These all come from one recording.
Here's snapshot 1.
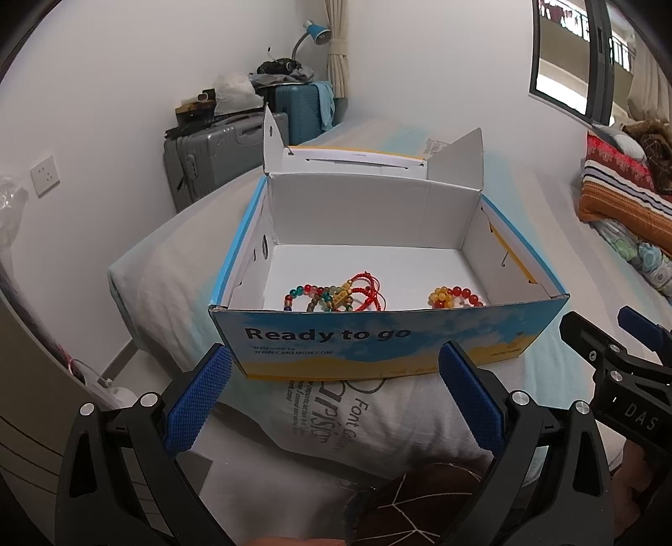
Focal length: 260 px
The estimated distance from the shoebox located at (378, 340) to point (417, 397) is 4.2 inches.
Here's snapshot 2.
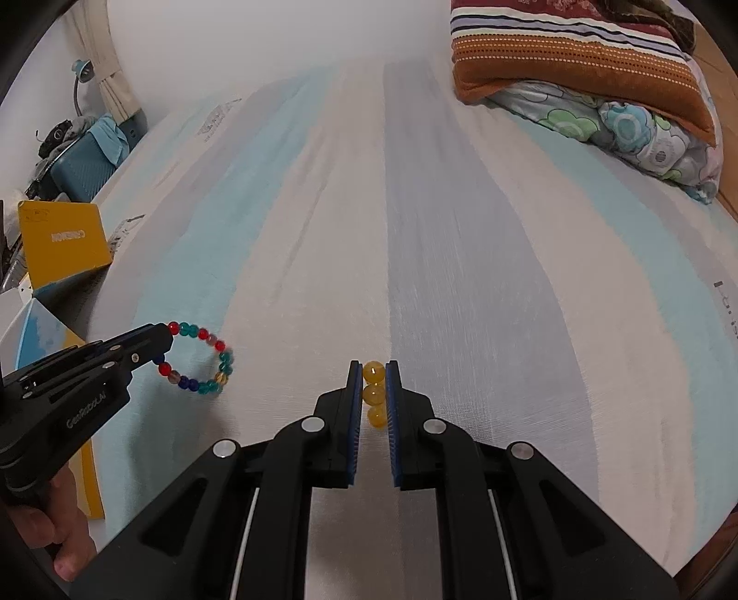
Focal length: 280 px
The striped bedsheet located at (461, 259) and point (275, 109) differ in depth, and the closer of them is the striped bedsheet located at (461, 259).
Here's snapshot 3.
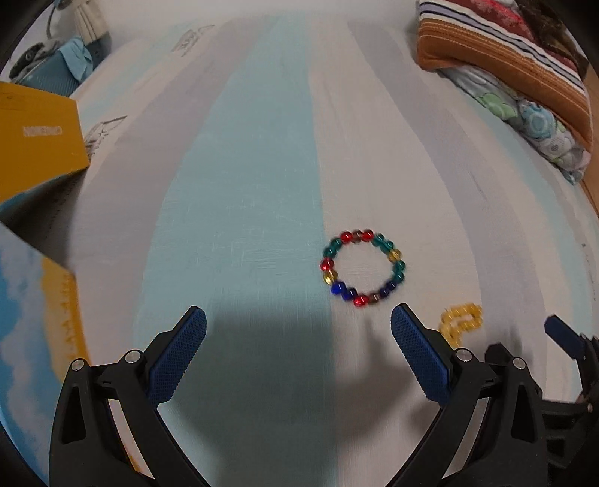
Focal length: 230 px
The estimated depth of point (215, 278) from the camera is 6.3 inches.
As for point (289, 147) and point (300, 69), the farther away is point (300, 69).
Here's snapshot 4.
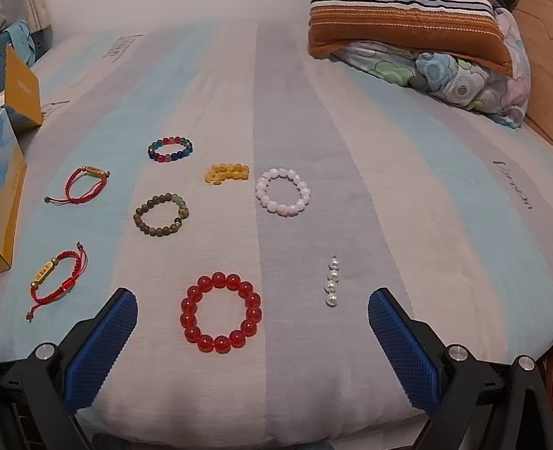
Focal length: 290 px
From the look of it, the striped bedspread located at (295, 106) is 20.7 inches from the camera.
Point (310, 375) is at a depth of 8.3 inches.
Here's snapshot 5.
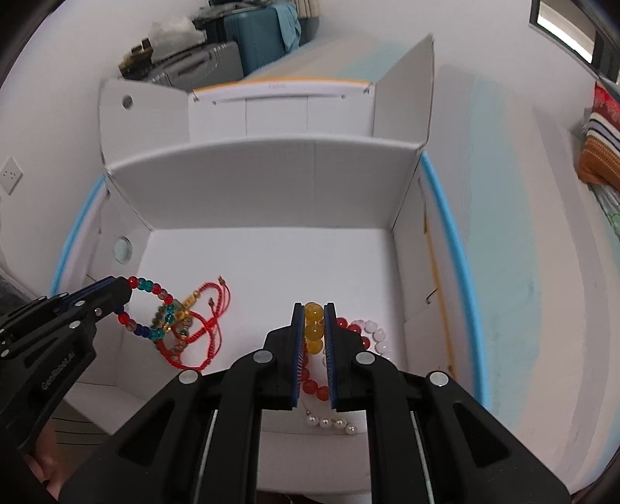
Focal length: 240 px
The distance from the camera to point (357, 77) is 22.3 inches.
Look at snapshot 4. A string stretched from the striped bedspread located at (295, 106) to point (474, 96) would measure 22.7 inches.
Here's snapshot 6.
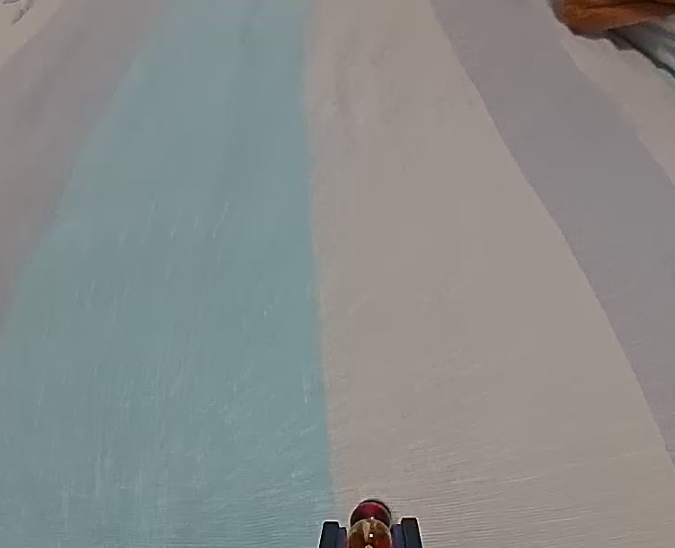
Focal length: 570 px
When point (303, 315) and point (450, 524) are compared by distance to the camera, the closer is point (450, 524).
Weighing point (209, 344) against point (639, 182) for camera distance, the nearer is point (209, 344).
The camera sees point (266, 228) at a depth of 11.7 inches.
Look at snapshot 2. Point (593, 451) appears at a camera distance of 5.5 inches.
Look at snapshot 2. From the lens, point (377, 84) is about 24.2 inches away.
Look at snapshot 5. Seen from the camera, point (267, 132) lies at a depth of 14.8 inches.
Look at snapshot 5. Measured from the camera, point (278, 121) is 14.5 inches away.
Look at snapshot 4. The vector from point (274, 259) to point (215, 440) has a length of 7.1 inches.
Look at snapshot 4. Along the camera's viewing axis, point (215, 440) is 7.2 inches out.
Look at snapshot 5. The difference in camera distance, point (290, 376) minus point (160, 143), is -8.2 inches.
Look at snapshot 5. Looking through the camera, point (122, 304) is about 4.7 inches away.
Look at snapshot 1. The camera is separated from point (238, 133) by 27.2 inches.
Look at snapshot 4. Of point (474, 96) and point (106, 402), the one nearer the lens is point (106, 402).
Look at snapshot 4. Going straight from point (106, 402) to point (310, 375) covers 6.9 inches.
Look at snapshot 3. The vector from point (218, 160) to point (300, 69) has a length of 11.4 inches.
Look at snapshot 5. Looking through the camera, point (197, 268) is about 10.0 inches away.
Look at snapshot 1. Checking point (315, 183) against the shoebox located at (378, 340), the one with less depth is the shoebox located at (378, 340).
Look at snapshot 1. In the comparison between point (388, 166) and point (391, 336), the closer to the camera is point (391, 336).
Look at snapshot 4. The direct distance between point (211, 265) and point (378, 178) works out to 10.3 inches.
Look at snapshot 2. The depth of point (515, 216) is 11.2 inches.
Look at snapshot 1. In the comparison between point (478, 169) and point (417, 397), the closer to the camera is point (417, 397).
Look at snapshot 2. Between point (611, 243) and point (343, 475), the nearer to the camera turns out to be point (343, 475).
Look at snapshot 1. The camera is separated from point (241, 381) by 11.3 inches.
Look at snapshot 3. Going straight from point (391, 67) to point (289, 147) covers 17.4 inches.
